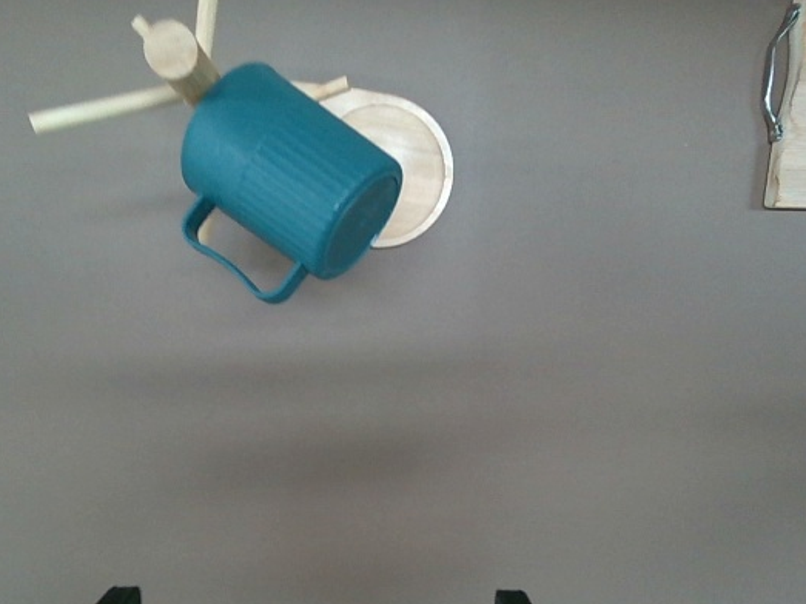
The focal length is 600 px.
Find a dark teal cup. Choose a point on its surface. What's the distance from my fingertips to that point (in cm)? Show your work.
Where the fingertips would meet: at (321, 600), depth: about 16.4 cm
Dark teal cup: at (267, 159), depth: about 29.5 cm
Forward = object depth - fingertip depth = 29.5 - 16.4 = 13.1 cm
Right of the fingertips: about -3.5 cm
Down from the fingertips: about -16.9 cm
Total distance = sqrt(forward^2 + right^2 + down^2) = sqrt(13.1^2 + (-3.5)^2 + (-16.9)^2) = 21.7 cm
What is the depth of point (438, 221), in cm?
57.2
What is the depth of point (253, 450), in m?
0.61
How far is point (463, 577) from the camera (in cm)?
65.2
